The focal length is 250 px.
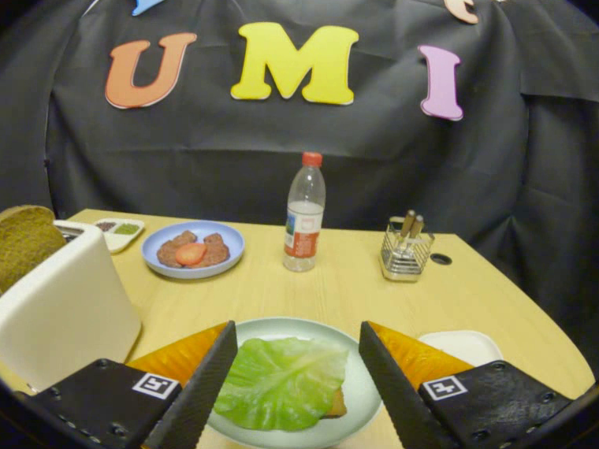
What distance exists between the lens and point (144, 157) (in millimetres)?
667

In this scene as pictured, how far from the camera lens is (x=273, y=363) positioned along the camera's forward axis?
0.23 meters

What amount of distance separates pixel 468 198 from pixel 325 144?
55.7 cm

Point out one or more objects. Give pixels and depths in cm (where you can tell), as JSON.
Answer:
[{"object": "small white dish", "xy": [119, 234], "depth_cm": 50.0}, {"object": "blue plate", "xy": [194, 249], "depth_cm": 46.6}, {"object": "white toaster", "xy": [54, 306]}, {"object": "leafy greens", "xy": [279, 383], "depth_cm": 20.6}, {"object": "clear bottle", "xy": [304, 213]}, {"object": "white tray", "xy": [459, 343], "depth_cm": 26.3}]

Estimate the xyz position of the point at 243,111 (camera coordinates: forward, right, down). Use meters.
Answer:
(0.656, -0.167, -0.374)

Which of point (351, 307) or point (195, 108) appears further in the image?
point (195, 108)

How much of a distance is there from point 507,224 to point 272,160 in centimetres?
91.9

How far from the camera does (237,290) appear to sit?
409 mm

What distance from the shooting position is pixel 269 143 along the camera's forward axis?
27.57 inches

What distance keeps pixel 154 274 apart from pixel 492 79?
121.8 cm

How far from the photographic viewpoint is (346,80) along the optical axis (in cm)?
62.9

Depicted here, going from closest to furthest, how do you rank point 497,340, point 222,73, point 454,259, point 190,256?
point 497,340 < point 190,256 < point 454,259 < point 222,73

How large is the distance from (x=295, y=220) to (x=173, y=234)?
11.82 inches

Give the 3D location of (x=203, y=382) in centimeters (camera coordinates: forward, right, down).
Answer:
(8.1, -4.1, 7.7)

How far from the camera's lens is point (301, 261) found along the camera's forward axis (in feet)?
1.56

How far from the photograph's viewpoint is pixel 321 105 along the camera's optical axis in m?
0.66

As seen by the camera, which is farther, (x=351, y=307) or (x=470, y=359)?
(x=351, y=307)

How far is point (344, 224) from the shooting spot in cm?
82.2
